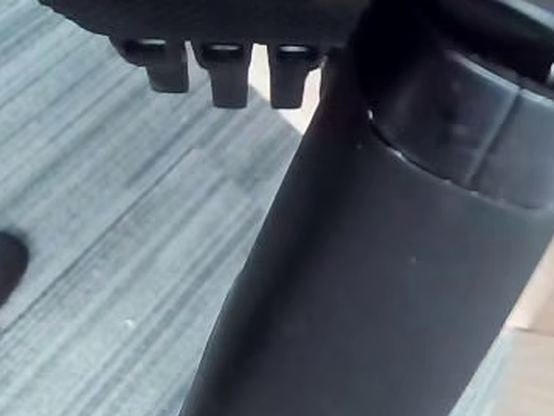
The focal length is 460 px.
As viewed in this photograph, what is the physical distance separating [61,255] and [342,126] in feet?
1.881

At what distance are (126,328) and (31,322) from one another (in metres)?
0.101

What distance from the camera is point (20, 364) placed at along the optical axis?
54.1 centimetres

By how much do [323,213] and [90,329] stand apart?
572 millimetres

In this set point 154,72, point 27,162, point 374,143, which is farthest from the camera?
point 27,162

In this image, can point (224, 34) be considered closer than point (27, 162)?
Yes

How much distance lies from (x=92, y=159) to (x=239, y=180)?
0.185 m

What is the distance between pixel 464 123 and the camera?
0.048 metres

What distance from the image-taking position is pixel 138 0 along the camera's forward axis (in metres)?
0.061

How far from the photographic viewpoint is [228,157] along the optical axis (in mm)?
633

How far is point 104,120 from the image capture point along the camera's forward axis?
1.931 feet

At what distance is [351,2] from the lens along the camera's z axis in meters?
0.058

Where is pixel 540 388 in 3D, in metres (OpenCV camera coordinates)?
(0.339, 0.231, 0.603)

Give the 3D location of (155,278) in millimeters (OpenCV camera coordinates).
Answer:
(-149, 86, 589)

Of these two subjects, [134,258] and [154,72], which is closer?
[154,72]

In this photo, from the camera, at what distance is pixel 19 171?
556mm

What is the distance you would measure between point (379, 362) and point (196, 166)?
57.7cm

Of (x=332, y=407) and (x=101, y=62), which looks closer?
(x=332, y=407)

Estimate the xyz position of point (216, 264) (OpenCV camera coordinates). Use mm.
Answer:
(-79, 72, 614)

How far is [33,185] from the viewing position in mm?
559

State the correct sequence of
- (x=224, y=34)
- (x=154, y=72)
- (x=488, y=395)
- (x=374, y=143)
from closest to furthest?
(x=374, y=143)
(x=224, y=34)
(x=154, y=72)
(x=488, y=395)

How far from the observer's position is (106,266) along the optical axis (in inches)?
22.59

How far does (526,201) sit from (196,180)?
0.582 meters
